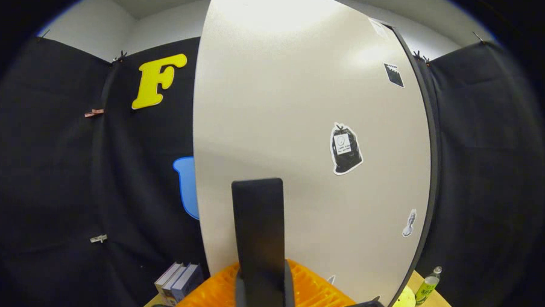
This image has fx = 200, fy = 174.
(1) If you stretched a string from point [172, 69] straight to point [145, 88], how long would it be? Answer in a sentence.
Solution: That's roughly 0.157 meters.
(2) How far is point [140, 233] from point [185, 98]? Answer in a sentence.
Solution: I get 0.707 meters.
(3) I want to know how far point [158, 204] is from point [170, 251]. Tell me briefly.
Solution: About 0.248 meters apart.
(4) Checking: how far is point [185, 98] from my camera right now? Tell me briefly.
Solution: 0.738 meters or so.
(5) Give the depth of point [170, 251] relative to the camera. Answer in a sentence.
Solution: That's 0.672 meters.
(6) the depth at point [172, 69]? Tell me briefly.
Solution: 0.741 meters.
